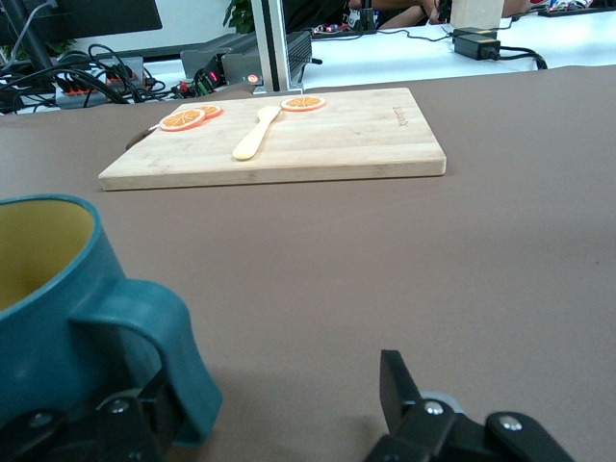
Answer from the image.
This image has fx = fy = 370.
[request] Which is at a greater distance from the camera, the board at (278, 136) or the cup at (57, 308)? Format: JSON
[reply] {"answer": "board"}
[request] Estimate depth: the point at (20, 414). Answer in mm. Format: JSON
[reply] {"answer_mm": 106}
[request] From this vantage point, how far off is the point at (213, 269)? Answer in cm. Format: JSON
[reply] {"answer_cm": 25}
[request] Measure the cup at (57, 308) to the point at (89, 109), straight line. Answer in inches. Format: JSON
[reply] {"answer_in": 26}
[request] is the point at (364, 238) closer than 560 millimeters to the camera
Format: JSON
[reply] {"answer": true}
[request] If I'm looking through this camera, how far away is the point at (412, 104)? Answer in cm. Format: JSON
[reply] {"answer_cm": 46}
